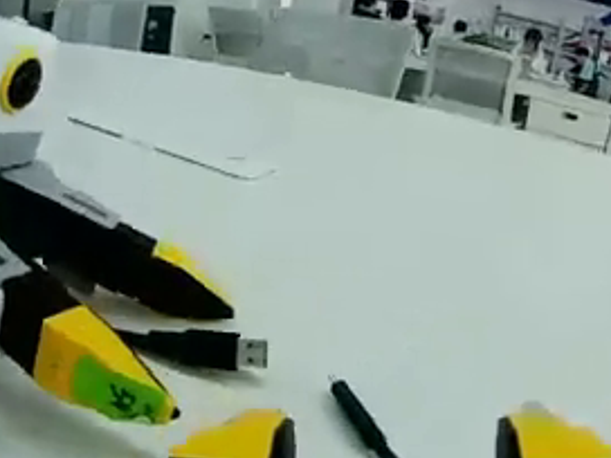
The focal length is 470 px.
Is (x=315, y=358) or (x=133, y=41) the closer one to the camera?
(x=315, y=358)

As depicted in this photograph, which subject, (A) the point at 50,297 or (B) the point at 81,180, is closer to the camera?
(A) the point at 50,297

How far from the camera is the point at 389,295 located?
268mm

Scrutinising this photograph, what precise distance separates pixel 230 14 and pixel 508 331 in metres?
2.727

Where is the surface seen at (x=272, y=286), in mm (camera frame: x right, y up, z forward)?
(-19, -32, 265)

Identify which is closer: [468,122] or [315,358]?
[315,358]

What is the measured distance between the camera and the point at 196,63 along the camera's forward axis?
1098 millimetres

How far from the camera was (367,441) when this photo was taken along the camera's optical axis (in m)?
0.164

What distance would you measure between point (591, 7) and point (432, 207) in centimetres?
530.5

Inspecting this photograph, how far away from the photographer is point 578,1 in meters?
4.094

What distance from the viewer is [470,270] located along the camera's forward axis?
30.2 centimetres

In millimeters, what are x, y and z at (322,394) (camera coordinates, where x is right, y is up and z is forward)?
(5, -69, 191)

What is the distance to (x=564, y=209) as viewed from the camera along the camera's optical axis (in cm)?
44.0

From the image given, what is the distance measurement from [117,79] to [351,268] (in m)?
0.705

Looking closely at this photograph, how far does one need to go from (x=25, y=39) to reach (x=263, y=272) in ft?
0.592

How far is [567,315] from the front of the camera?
0.843 feet

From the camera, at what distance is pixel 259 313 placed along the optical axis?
24.0cm
